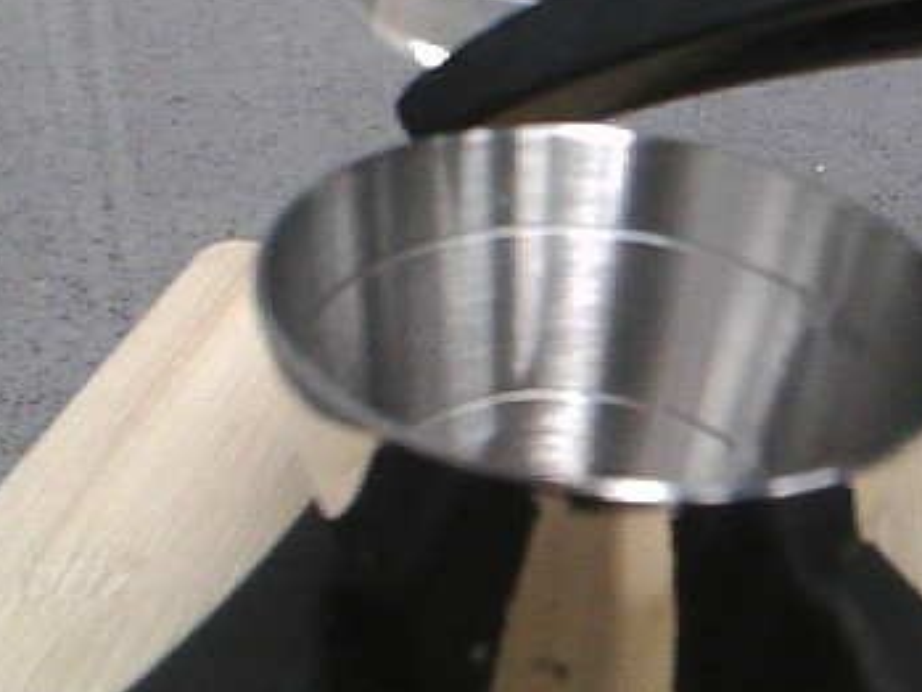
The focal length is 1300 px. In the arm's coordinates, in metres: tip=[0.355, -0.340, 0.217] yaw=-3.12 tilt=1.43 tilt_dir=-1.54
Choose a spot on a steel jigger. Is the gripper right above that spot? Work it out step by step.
Steel jigger: at (611, 331)
Where the gripper would land: (570, 553)
Offset right in the picture ~ 0.003 m
Offset up in the picture ~ 0.004 m
Picture right, in the arm's axes = (cos(yaw), sin(yaw)) = (cos(-3.12), sin(-3.12)) = (-1.000, -0.022)
Picture up, in the arm's axes = (-sin(yaw), cos(yaw)) = (0.022, -1.000)
Move = offset right * picture right + offset up * picture up = 0.003 * (-1.000, -0.022) + 0.004 * (0.022, -1.000) = (-0.003, -0.004) m
Target = tip + move = (0.355, -0.340) + (-0.003, -0.004) = (0.352, -0.344) m
Length of the move = sqrt((-0.003)**2 + (-0.004)**2) = 0.005 m
Lined up (within 0.02 m)? 0.005 < 0.02, so yes
